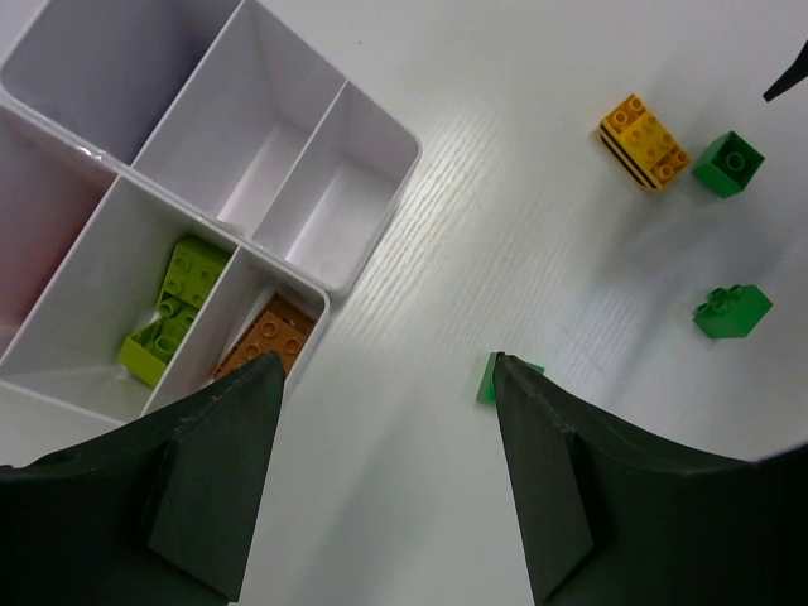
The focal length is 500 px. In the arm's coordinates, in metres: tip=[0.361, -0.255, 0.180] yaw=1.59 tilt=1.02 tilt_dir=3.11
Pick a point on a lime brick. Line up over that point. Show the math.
Lime brick: pixel (174, 309)
Where the gripper would land: (376, 372)
Offset right in the picture ≈ -0.117 m
Offset up in the picture ≈ 0.036 m
Picture right, in the arm's axes = (cos(yaw), sin(yaw)) = (cos(1.59), sin(1.59)) = (-0.019, 1.000)
Picture up, in the arm's axes = (-sin(yaw), cos(yaw)) = (-1.000, -0.019)
Move = offset right × picture right + offset up × picture up = -0.117 × (-0.019, 1.000) + 0.036 × (-1.000, -0.019) = (-0.034, -0.118) m
New position = tip + move = (0.361, -0.255) + (-0.034, -0.118) = (0.327, -0.373) m
Length of the move = √((-0.034)² + (-0.118)²) = 0.123 m
Lined up before the move (within 0.02 m)? 0.123 ≥ 0.02, so no
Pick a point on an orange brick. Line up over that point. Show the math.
Orange brick: pixel (268, 340)
Where the gripper would land: (376, 372)
Offset right in the picture ≈ -0.063 m
Offset up in the picture ≈ 0.018 m
Picture right, in the arm's axes = (cos(yaw), sin(yaw)) = (cos(1.59), sin(1.59)) = (-0.019, 1.000)
Picture up, in the arm's axes = (-sin(yaw), cos(yaw)) = (-1.000, -0.019)
Move = offset right × picture right + offset up × picture up = -0.063 × (-0.019, 1.000) + 0.018 × (-1.000, -0.019) = (-0.017, -0.063) m
New position = tip + move = (0.361, -0.255) + (-0.017, -0.063) = (0.344, -0.318) m
Length of the move = √((-0.017)² + (-0.063)²) = 0.065 m
Lined up before the move (within 0.02 m)? 0.065 ≥ 0.02, so no
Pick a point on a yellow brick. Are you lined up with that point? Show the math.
Yellow brick: pixel (647, 140)
Where the gripper would land: (376, 372)
Offset right in the picture ≈ 0.184 m
Offset up in the picture ≈ 0.154 m
Picture right, in the arm's axes = (cos(yaw), sin(yaw)) = (cos(1.59), sin(1.59)) = (-0.019, 1.000)
Picture up, in the arm's axes = (-sin(yaw), cos(yaw)) = (-1.000, -0.019)
Move = offset right × picture right + offset up × picture up = 0.184 × (-0.019, 1.000) + 0.154 × (-1.000, -0.019) = (-0.157, 0.181) m
New position = tip + move = (0.361, -0.255) + (-0.157, 0.181) = (0.204, -0.074) m
Length of the move = √((-0.157)² + 0.181²) = 0.240 m
Lined up (within 0.02 m)? 0.240 ≥ 0.02, so no
